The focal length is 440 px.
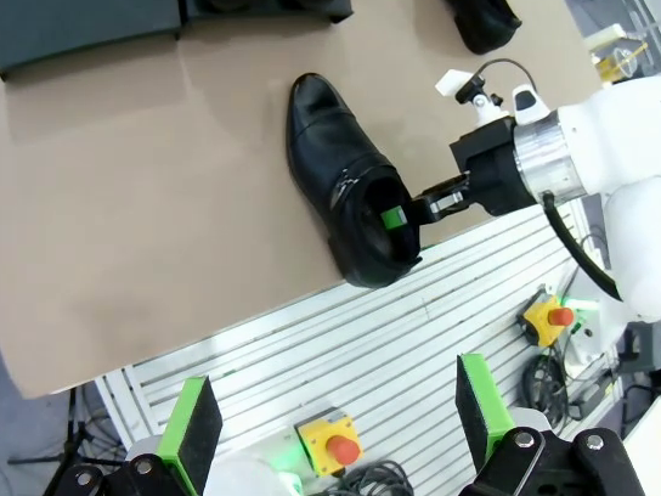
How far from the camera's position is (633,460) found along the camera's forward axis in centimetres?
81.8

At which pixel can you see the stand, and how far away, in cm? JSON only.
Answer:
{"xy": [79, 9], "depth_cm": 36.6}

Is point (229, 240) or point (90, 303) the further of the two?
point (229, 240)

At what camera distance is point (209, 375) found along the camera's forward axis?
0.60 metres

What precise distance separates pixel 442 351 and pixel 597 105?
52.7 cm

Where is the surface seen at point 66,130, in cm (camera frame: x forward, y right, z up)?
(42.5, -29.9, 13.3)

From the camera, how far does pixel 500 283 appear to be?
0.82 m

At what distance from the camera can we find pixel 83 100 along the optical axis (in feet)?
1.43

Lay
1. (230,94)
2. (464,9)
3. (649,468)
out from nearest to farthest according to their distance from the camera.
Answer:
(230,94), (464,9), (649,468)

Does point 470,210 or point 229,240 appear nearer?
point 229,240

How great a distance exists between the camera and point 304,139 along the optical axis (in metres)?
0.50

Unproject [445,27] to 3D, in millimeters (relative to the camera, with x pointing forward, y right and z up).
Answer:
(659, 192, 371)

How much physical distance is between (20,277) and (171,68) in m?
0.30

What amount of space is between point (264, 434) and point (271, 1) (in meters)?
0.59

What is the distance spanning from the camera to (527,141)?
37.0cm

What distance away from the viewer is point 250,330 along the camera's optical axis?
2.066 feet

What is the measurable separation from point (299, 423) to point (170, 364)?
215 millimetres

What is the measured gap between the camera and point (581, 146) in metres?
0.34
